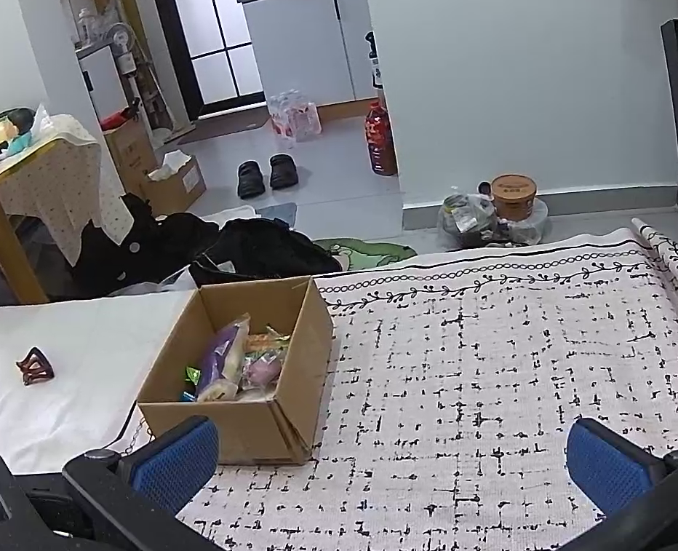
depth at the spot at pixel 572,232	145.3 centimetres
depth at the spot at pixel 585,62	129.4 centimetres
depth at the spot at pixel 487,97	141.8 centimetres
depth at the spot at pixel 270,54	254.5 centimetres
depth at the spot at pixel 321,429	51.9 centimetres
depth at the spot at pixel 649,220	142.6 centimetres
